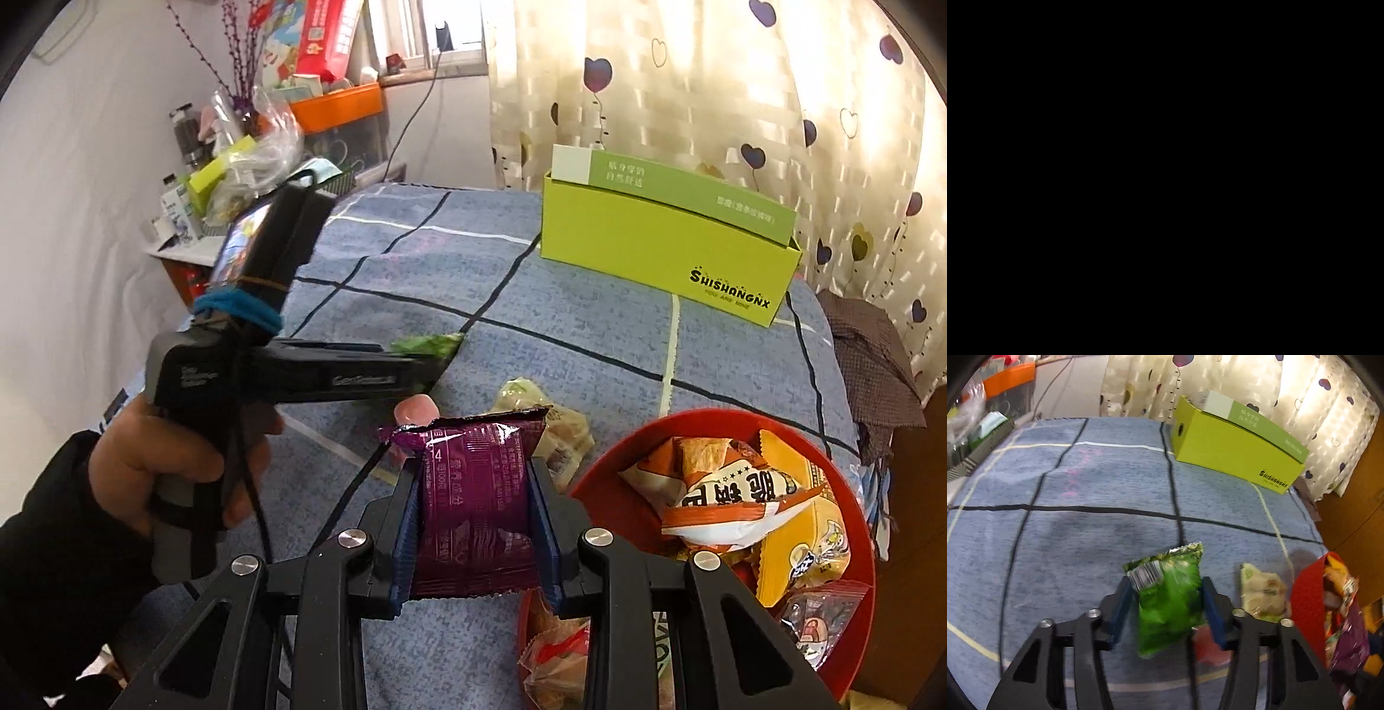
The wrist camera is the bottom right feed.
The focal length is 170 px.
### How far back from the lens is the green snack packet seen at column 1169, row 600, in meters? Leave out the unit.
0.10

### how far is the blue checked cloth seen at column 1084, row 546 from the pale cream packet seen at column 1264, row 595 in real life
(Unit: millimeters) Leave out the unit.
172

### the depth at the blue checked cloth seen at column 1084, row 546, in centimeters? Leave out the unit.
14

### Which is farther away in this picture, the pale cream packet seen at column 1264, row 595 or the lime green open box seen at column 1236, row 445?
lime green open box

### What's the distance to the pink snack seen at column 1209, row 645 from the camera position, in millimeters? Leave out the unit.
116

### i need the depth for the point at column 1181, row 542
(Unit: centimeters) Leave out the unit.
16

